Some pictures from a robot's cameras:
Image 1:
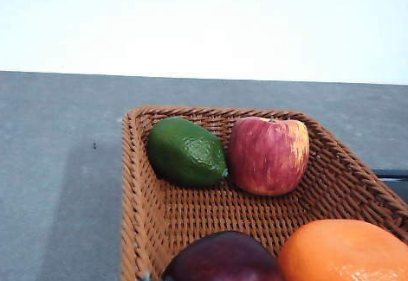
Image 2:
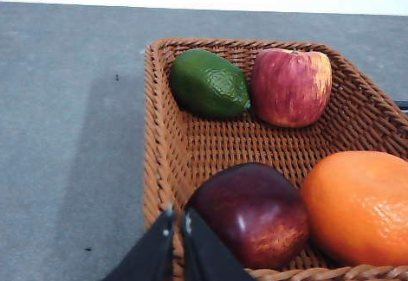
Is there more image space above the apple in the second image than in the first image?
no
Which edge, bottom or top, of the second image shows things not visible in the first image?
bottom
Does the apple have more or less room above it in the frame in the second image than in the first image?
less
